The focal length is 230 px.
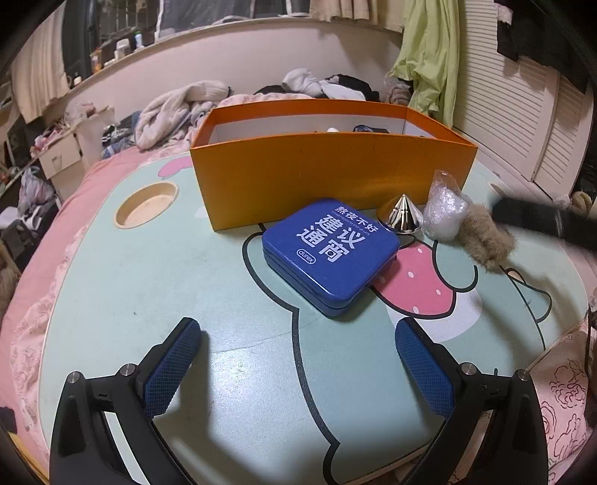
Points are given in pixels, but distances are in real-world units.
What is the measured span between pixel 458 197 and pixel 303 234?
12.3 centimetres

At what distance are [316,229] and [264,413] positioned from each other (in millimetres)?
103

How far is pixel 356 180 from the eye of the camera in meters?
0.16

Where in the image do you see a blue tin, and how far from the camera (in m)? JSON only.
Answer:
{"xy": [329, 255], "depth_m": 0.122}

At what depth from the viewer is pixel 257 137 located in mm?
120

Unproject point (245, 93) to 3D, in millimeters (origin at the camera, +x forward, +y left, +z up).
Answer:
(1031, 293, 888)

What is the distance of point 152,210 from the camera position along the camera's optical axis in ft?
0.64

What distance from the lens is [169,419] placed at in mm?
78

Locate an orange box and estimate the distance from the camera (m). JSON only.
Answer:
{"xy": [327, 179], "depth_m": 0.151}

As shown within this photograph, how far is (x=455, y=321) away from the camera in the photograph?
11.4cm

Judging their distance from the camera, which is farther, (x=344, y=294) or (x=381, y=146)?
(x=381, y=146)

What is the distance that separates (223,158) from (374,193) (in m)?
0.12

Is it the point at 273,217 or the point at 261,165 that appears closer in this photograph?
the point at 261,165

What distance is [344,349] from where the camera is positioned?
0.11 m

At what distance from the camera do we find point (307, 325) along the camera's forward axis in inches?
4.62

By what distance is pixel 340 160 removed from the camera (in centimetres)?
14.2

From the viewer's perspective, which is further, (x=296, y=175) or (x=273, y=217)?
(x=273, y=217)

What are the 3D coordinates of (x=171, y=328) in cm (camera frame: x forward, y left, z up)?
(11.3, 7.3, -4.3)
